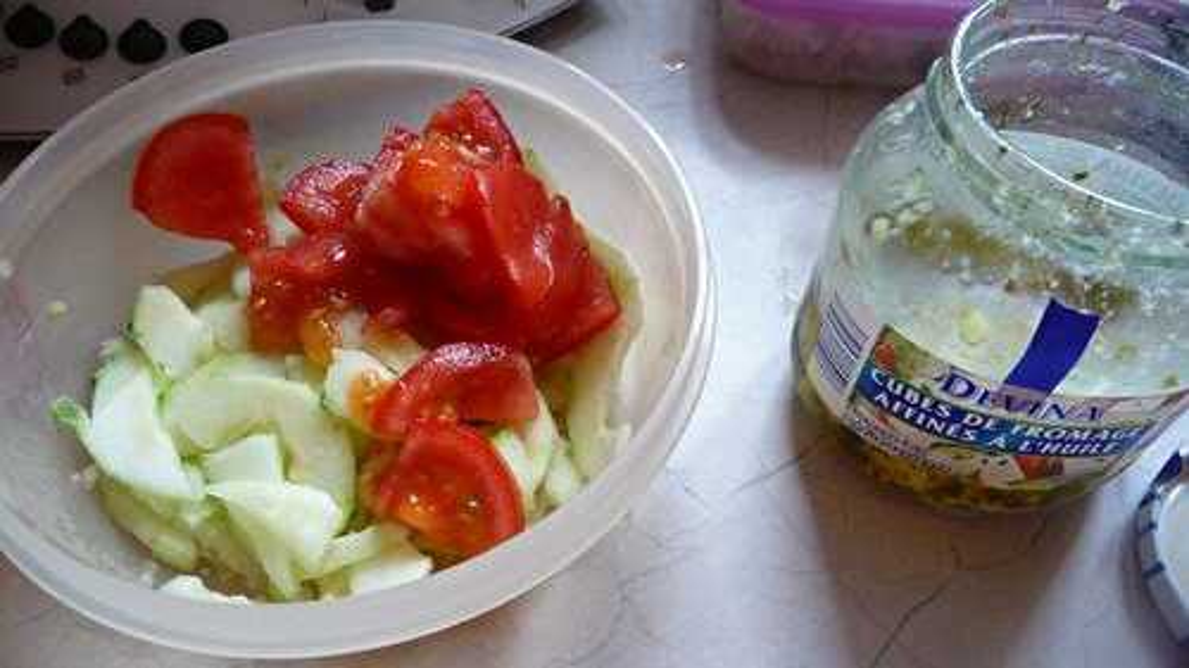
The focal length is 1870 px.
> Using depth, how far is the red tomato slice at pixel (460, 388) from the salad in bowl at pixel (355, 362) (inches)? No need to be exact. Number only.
1
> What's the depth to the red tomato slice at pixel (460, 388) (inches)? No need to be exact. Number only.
18
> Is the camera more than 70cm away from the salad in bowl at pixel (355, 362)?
no
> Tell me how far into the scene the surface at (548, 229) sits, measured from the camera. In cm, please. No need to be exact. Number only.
47
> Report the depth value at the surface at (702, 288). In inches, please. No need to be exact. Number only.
18
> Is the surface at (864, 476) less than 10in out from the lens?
no
